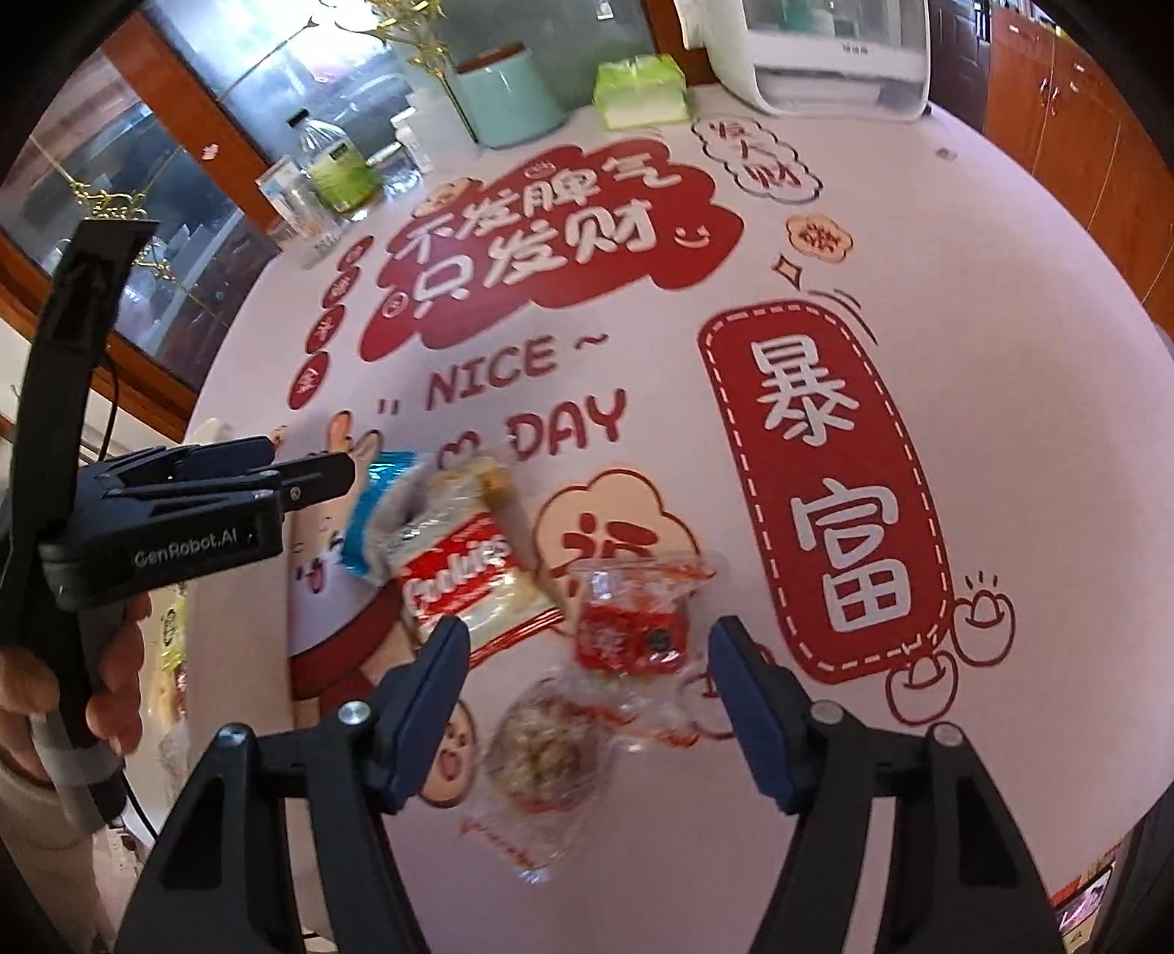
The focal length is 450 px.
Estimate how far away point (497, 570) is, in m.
0.191
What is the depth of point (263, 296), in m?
0.477
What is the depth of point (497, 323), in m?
0.280
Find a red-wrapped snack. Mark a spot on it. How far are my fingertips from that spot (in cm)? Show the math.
Where the fingertips would meet: pixel (592, 628), depth: about 12.9 cm
Red-wrapped snack: pixel (635, 613), depth: about 16.0 cm
Forward = object depth - fingertip depth = 16.0 - 12.9 = 3.1 cm
Right of the fingertips: about 1.6 cm
Down from the fingertips: about 0.3 cm
Straight-line distance = sqrt(forward^2 + right^2 + down^2) = sqrt(3.1^2 + 1.6^2 + 0.3^2) = 3.5 cm
